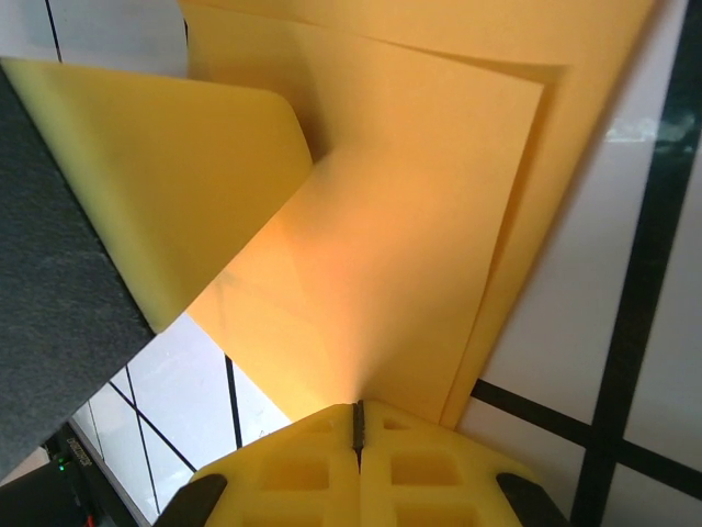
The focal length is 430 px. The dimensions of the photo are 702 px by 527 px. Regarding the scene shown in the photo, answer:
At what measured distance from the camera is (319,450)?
7.1 centimetres

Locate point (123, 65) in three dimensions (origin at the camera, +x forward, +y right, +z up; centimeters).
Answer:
(13.1, -6.9, 6.2)

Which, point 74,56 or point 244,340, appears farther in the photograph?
point 74,56

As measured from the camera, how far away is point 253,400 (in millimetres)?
130

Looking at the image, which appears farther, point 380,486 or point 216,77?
point 216,77

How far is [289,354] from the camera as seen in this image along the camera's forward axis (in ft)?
0.361

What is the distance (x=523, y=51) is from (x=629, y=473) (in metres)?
0.059

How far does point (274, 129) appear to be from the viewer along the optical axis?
72 mm

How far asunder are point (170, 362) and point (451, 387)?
5.10 inches

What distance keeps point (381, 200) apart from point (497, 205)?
0.84 inches

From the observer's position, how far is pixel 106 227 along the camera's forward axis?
0.171ft

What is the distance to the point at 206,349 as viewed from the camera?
143mm

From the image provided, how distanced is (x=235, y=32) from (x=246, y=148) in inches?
1.56

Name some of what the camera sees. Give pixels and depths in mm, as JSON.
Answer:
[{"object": "dark grey block", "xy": [49, 286], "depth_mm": 52}, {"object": "paper", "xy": [408, 225], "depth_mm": 74}]

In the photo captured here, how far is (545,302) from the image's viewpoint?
61 mm

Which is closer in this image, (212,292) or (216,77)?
(216,77)

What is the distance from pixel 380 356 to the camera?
0.286 ft

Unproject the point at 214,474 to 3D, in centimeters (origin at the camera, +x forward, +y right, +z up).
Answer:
(6.4, -2.0, -3.1)
